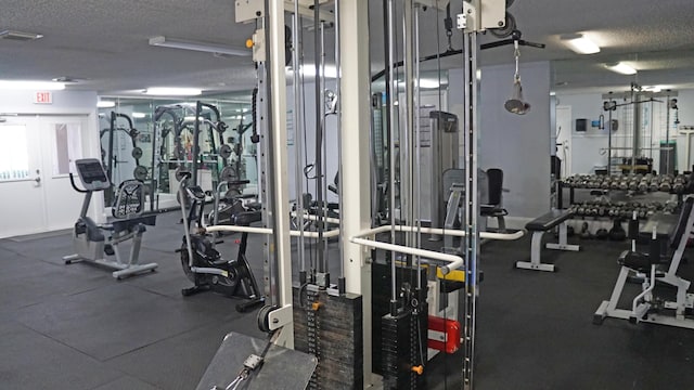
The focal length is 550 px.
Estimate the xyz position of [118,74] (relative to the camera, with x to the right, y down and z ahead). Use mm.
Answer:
(-2749, -1456, 6633)

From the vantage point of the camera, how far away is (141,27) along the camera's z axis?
387 cm

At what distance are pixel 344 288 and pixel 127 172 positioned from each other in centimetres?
816

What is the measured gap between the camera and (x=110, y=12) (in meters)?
3.39

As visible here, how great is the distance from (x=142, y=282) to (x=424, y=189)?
378cm

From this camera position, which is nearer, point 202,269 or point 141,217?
point 202,269

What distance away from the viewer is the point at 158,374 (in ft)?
10.1

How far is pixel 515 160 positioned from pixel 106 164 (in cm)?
651

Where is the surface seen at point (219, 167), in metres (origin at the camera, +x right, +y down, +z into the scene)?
(-2.26, -0.49, 9.75)

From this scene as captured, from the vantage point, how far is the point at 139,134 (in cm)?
919

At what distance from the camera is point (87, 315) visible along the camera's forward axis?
4.16 m

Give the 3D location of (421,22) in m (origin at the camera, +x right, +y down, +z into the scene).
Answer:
(0.55, -1.27, 4.04)

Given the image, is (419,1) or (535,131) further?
(535,131)

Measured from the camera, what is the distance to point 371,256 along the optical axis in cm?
248

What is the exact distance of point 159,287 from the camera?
16.0 feet

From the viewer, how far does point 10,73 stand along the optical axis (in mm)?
6250

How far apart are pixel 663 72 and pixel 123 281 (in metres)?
6.31

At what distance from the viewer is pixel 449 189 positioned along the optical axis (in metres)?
5.61

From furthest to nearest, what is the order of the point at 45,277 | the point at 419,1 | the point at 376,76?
the point at 45,277 → the point at 376,76 → the point at 419,1

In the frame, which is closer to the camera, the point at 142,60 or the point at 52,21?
the point at 52,21

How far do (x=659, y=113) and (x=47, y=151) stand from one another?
8266mm

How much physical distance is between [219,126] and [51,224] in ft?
10.7

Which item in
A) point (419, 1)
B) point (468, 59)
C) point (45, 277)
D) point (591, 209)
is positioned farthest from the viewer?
point (591, 209)
